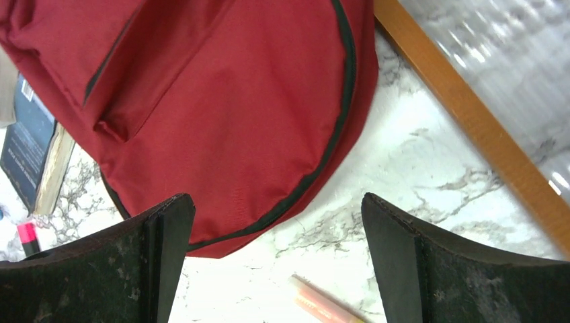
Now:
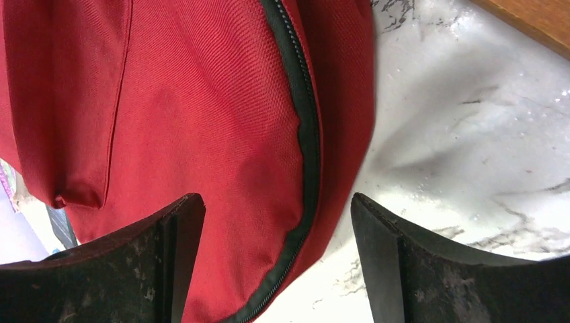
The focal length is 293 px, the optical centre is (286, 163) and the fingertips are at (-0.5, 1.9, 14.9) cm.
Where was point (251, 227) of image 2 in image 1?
[271, 169]
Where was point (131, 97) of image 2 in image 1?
[197, 68]
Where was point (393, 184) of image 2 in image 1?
[361, 172]
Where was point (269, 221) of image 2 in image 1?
[291, 168]
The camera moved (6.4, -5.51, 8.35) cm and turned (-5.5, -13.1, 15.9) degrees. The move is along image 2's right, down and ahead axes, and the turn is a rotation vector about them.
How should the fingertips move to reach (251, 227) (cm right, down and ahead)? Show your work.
Match in image 1: (271, 169)
Lens distortion: small
With the camera's turn undone = (271, 169) rotated by (5.5, 13.1, -15.9) degrees = (336, 136)
Disparity in y = 136 − 227 = -91 px
Pixels from centre = 136 − 163 = -27 px
Depth = (focal length × move down − pixels from centre × move ahead) ÷ disparity = (293 × (-5.51) − (-27) × 8.35) ÷ (-91) = (-1614.43 − (-225.45)) ÷ (-91) = -1388.98 ÷ (-91) = 15.3 cm
Right of the camera = (x − centre x) × depth ÷ focal length = (251 − 286) × 15.3 ÷ 293 = -1.8 cm
Down from the camera = (y − centre y) × depth ÷ focal length = (227 − 163) × 15.3 ÷ 293 = 3.3 cm
From the fingertips = (right, down, depth) − fingertips = (-1.8, 3.3, 15.3) − (-0.5, 1.9, 14.9) = (-1.3, 1.4, 0.4) cm
Would closing now pinch that exact spot? maybe
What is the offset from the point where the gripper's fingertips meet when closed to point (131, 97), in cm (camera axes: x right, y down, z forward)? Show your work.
Match in image 1: (197, 68)
Lens distortion: small
With the camera's turn undone = (197, 68) rotated by (5.5, 13.1, -15.9) degrees = (239, 61)
Disparity in x = 239 − 131 = 108 px
Pixels from centre = 239 − 286 = -47 px
Depth = (focal length × move right − pixels from centre × move ahead) ÷ disparity = (293 × 6.4 − (-47) × 8.35) ÷ 108 = (1875.2 − (-392.45)) ÷ 108 = 2267.65 ÷ 108 = 21.0 cm
Right of the camera ≈ -11.3 cm
Down from the camera ≈ -4.8 cm
From the fingertips = (right, down, depth) − fingertips = (-11.3, -4.8, 21.0) − (-0.5, 1.9, 14.9) = (-10.8, -6.7, 6.1) cm
Would closing now pinch that exact spot? no
